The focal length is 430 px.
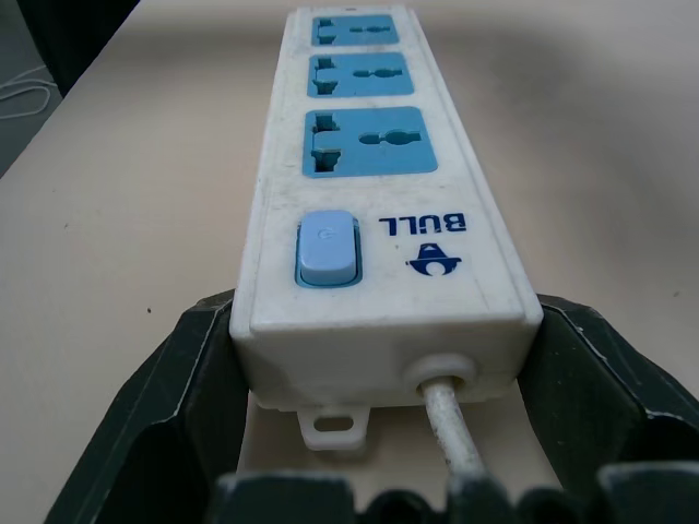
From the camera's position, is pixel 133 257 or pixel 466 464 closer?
pixel 466 464

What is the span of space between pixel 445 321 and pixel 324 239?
27mm

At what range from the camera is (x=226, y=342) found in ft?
0.242

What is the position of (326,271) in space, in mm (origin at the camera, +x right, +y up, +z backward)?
(-3, -2, -77)

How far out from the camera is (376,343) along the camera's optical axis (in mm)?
75

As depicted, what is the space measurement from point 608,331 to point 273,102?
0.351ft

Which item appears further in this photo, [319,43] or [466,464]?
[319,43]

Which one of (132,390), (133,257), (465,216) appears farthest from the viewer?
(133,257)

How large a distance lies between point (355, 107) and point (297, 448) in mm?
92

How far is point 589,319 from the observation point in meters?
0.072

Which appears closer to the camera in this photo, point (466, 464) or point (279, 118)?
point (466, 464)

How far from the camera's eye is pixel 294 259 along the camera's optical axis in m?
0.083

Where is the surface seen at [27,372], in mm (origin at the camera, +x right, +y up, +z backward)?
(-80, -28, -108)

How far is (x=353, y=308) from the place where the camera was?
2.92 inches

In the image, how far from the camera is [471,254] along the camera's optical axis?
82 mm

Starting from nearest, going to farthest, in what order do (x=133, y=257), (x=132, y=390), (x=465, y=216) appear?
(x=132, y=390), (x=465, y=216), (x=133, y=257)

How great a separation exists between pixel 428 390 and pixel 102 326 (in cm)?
9.1

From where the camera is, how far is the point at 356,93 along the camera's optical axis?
0.130 metres

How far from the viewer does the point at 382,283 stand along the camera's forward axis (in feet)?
0.256

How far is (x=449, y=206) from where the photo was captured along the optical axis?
3.63 inches

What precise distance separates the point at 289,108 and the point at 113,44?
0.586ft

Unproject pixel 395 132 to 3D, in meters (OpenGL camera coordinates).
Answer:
(0.014, 0.035, -0.115)

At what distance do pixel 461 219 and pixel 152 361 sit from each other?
0.063 metres
